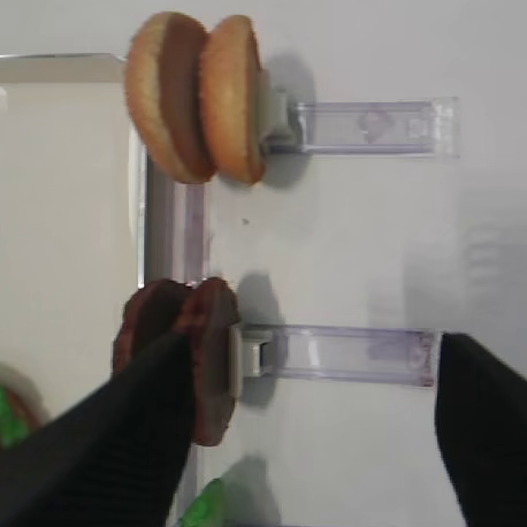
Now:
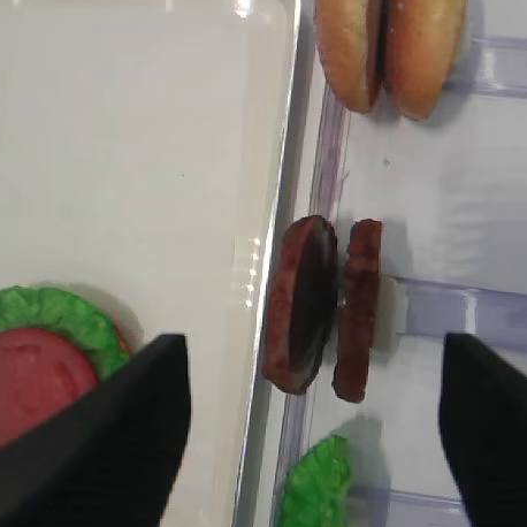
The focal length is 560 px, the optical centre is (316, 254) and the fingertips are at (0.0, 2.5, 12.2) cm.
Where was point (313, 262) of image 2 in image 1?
[160, 322]
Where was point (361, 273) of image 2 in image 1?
[187, 328]
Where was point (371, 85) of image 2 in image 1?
[191, 162]
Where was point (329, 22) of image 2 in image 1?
[135, 115]
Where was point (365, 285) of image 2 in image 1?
[191, 339]
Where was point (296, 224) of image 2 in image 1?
[142, 290]
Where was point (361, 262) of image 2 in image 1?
[188, 319]
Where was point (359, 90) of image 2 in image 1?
[177, 167]
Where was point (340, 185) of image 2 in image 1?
[207, 246]
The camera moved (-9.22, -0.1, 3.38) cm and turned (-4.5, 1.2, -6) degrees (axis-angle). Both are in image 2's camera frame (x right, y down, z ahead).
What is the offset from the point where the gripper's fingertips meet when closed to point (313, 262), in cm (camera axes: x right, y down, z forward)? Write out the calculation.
Same point in image 1: (160, 322)
Lens distortion: small
Corrected for the turn = (160, 322) rotated by (4.5, -1.2, 6) degrees = (144, 261)
Parallax in x = 144 − 313 = -169 px
Pixels from centre = 144 − 316 = -172 px
Depth = (focal length × move right − pixels from centre × move ahead) ÷ parallax = (560 × (-9.22) − (-172) × 3.38) ÷ (-169) = (-5163.2 − (-581.36)) ÷ (-169) = -4581.84 ÷ (-169) = 27.1 cm
Right of the camera = (x − centre x) × depth ÷ focal length = (313 − 316) × 27.1 ÷ 560 = -0.1 cm
Down from the camera = (y − centre y) × depth ÷ focal length = (262 − 254) × 27.1 ÷ 560 = 0.4 cm
Offset = (right, down, depth) − fingertips = (-0.1, 0.4, 27.1) − (0.0, 2.5, 12.2) = (-0.1, -2.1, 14.9) cm
Between the fingers? no
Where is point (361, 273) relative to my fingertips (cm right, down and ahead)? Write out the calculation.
Same point in image 1: (187, 328)
Lens distortion: small
Corrected for the turn = (187, 328) rotated by (4.5, -1.2, 6) degrees = (171, 270)
Parallax in x = 171 − 361 = -190 px
Pixels from centre = 171 − 316 = -145 px
Depth = (focal length × move right − pixels from centre × move ahead) ÷ parallax = (560 × (-9.22) − (-145) × 3.38) ÷ (-190) = (-5163.2 − (-490.1)) ÷ (-190) = -4673.1 ÷ (-190) = 24.6 cm
Right of the camera = (x − centre x) × depth ÷ focal length = (361 − 316) × 24.6 ÷ 560 = 2.0 cm
Down from the camera = (y − centre y) × depth ÷ focal length = (273 − 254) × 24.6 ÷ 560 = 0.8 cm
Offset = (right, down, depth) − fingertips = (2.0, 0.8, 24.6) − (0.0, 2.5, 12.2) = (2.0, -1.7, 12.4) cm
Between the fingers? no
